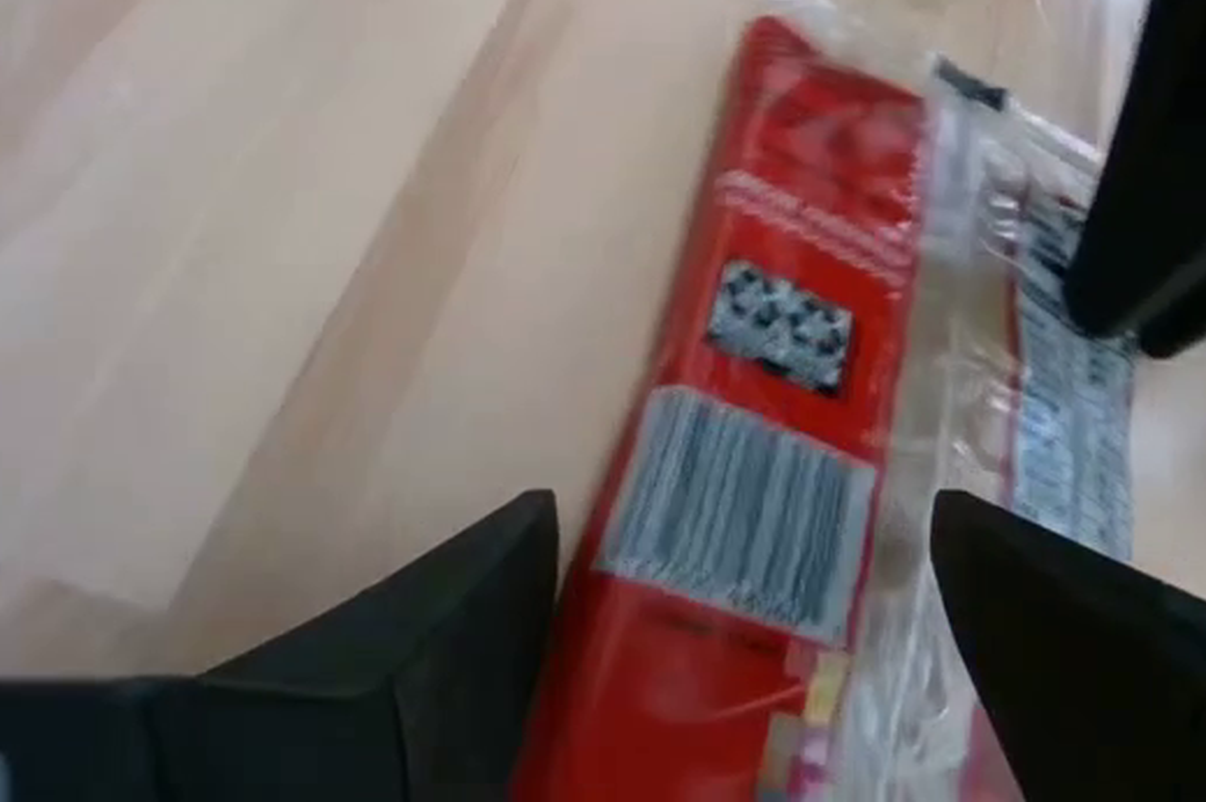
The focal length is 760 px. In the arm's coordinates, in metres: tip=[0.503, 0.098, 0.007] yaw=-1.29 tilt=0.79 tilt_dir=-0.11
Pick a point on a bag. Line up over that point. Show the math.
Bag: pixel (785, 432)
Going straight down, the gripper lands at: (754, 518)
Gap right in the picture ~ 0.006 m
Gap up in the picture ~ 0.014 m
Picture right, in the arm's axes = (cos(yaw), sin(yaw)) = (cos(-1.29), sin(-1.29)) = (0.277, -0.961)
Picture up, in the arm's axes = (-sin(yaw), cos(yaw)) = (0.961, 0.277)
Move = gap right * picture right + gap up * picture up = 0.006 * (0.277, -0.961) + 0.014 * (0.961, 0.277) = (0.015, -0.002) m
Target = tip + move = (0.503, 0.098) + (0.015, -0.002) = (0.518, 0.096) m
Distance to move = sqrt(0.015**2 + (-0.002)**2) = 0.015 m
Lined up before the move (within 0.02 m)? 0.015 < 0.02, so yes
